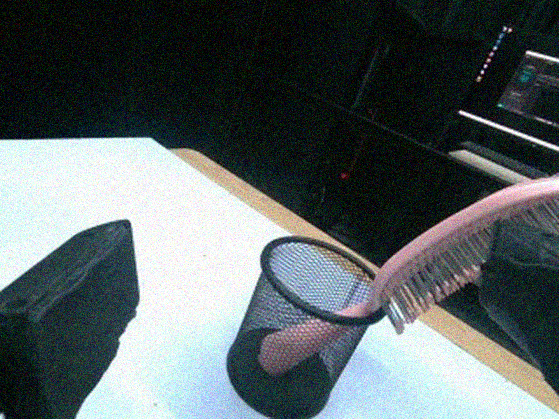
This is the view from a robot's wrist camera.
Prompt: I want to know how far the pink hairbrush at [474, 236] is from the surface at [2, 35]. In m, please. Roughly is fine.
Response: 1.2 metres.

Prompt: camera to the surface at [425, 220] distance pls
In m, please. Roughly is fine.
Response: 1.7 metres.

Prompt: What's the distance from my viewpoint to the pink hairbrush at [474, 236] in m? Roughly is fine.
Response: 0.2 metres.

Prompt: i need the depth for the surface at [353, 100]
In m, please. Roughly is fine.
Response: 2.0 metres.

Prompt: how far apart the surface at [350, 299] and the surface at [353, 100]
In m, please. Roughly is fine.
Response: 1.8 metres.

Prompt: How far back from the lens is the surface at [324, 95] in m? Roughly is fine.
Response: 1.5 metres.

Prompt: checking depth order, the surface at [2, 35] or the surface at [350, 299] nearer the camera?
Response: The surface at [350, 299].

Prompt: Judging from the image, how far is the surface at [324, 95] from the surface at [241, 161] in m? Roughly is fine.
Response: 0.4 metres.

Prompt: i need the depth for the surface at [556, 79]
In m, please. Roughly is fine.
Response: 1.3 metres.

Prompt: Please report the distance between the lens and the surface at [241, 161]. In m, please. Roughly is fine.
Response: 1.6 metres.

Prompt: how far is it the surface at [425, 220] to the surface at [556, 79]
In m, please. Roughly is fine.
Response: 0.7 metres.

